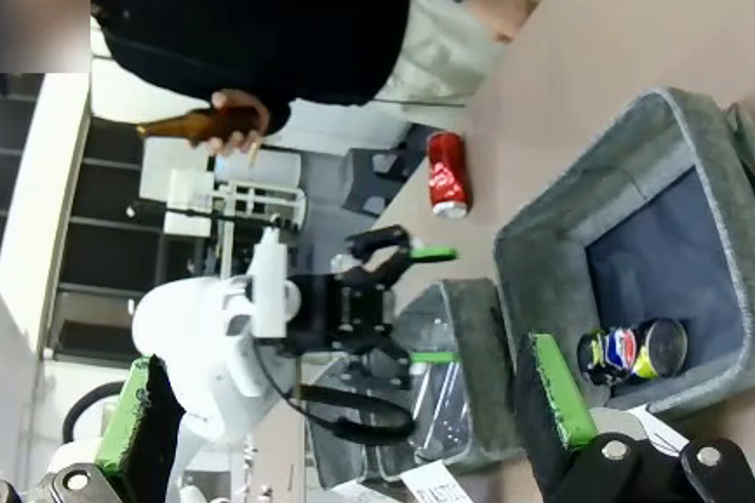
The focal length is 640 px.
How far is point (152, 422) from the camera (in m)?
0.122
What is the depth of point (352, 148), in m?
3.075
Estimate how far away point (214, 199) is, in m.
5.183
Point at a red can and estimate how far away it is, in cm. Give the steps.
Position in the image: (446, 173)
Endpoints: (447, 132), (451, 216)
Size in the image = √((451 − 447)² + (216 − 132)²) = 84 px
True size ≈ 12.7 cm
Distance from the camera = focal length × true size / size in the image = 640 × 12.7 / 84 = 96.8 cm
